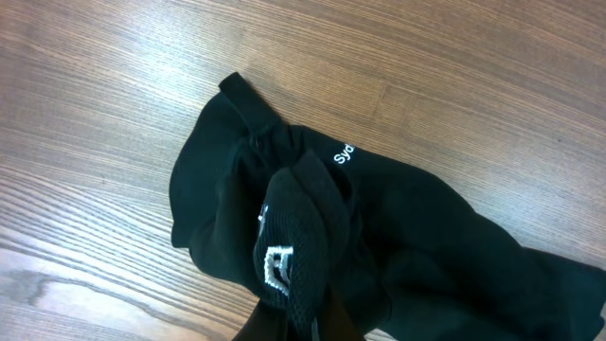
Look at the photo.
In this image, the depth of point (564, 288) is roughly 37.3 cm.
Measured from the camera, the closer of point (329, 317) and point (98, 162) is point (329, 317).
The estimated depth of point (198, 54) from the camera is 32.3 cm.
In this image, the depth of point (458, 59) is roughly 33.9 cm.
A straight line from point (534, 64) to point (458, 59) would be 8.9 cm long.
